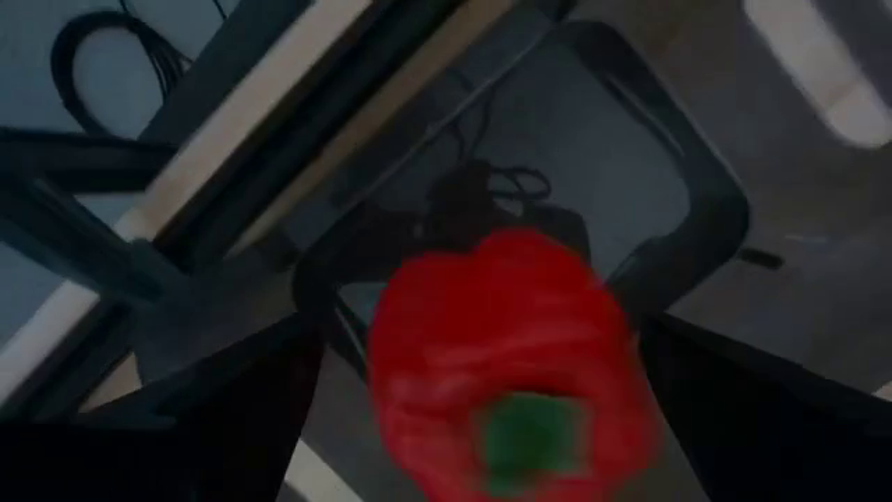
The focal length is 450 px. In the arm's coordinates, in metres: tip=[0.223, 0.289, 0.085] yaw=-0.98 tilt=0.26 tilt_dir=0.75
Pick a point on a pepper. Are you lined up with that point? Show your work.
Pepper: pixel (512, 398)
Where the gripper would land: (491, 334)
Gap right in the picture ≈ 0.004 m
Gap up in the picture ≈ -0.010 m
Picture right, in the arm's axes = (cos(yaw), sin(yaw)) = (cos(-0.98), sin(-0.98)) = (0.557, -0.830)
Picture up, in the arm's axes = (-sin(yaw), cos(yaw)) = (0.830, 0.557)
Move = gap right × picture right + gap up × picture up = 0.004 × (0.557, -0.830) + (-0.010) × (0.830, 0.557) = (-0.006, -0.009) m
Target = tip + move = (0.223, 0.289) + (-0.006, -0.009) = (0.217, 0.280) m
Distance to move = √((-0.006)² + (-0.009)²) = 0.011 m
Lined up (within 0.02 m)? 0.011 < 0.02, so yes
